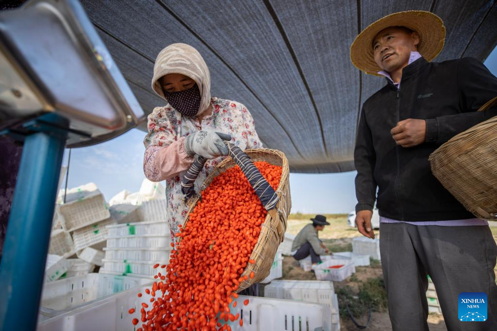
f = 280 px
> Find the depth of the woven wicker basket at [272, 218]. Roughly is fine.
31 inches
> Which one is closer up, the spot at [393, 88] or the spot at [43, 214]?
the spot at [43, 214]
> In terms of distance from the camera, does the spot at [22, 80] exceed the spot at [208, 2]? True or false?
false
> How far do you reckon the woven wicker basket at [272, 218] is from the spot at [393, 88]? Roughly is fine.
27 inches
